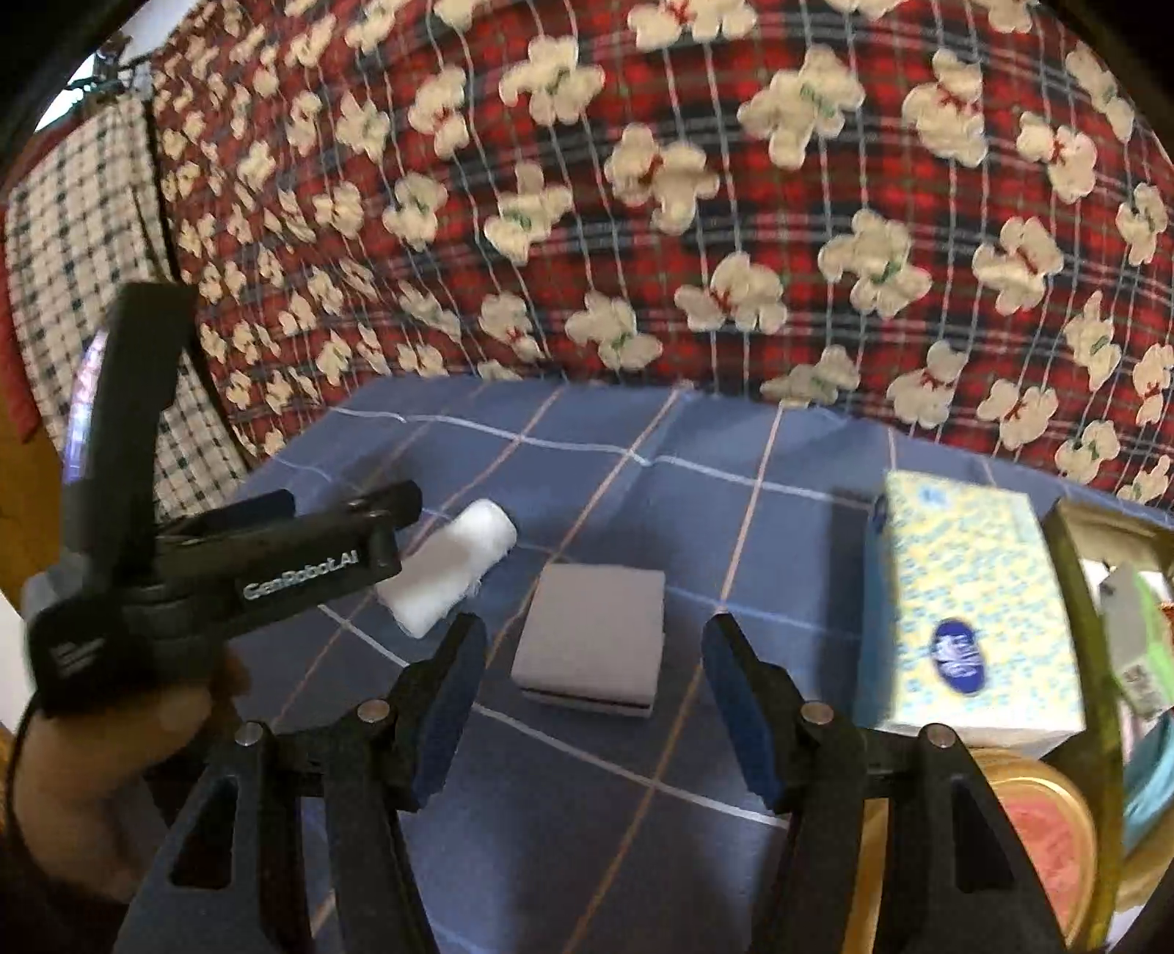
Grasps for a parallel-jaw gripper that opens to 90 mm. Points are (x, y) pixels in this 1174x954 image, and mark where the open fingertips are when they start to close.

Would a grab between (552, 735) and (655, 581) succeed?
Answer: Yes

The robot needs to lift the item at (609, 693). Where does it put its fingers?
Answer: [[514, 640], [691, 660]]

